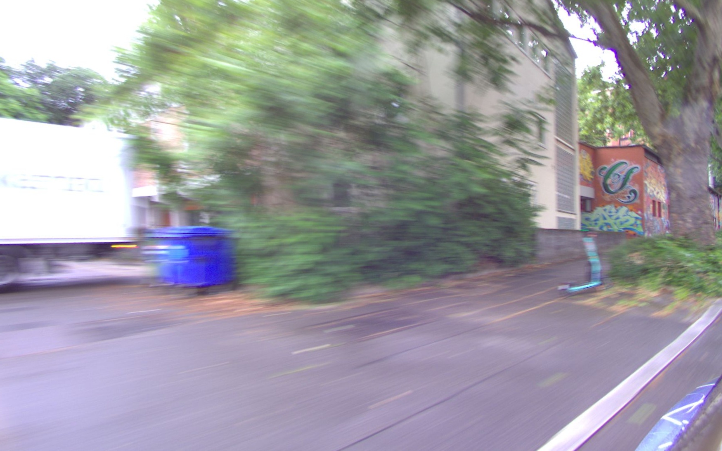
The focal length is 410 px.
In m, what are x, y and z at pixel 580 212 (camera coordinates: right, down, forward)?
(13.86, -0.78, 24.56)

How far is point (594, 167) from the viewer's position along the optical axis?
23.7m

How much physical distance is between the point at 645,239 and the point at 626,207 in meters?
15.2

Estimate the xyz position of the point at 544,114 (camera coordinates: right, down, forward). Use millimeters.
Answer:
(8135, -4450, 16978)

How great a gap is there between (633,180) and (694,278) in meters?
17.8

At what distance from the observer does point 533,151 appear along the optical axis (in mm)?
15734

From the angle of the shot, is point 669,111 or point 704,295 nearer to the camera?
point 704,295

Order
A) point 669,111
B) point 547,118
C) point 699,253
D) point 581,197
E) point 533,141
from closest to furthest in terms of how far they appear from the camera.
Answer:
1. point 699,253
2. point 669,111
3. point 533,141
4. point 547,118
5. point 581,197

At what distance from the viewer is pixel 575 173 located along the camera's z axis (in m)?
20.7

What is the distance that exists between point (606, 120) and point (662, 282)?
20987mm

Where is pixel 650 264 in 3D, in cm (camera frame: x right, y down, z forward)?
(607, 74, 830)

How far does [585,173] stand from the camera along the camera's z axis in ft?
74.2

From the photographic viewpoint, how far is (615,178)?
2324 centimetres

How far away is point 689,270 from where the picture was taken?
26.0 ft

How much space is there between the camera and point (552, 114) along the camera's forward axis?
17581 mm

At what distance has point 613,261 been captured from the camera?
8.94 metres

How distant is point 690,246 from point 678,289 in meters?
2.38

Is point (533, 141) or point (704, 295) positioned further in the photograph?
point (533, 141)

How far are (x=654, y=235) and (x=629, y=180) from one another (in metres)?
15.1

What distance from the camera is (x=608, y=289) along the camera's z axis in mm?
8048

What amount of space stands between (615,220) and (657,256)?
1684 centimetres

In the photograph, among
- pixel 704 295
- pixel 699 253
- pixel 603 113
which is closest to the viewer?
pixel 704 295

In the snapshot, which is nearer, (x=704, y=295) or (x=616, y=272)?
(x=704, y=295)
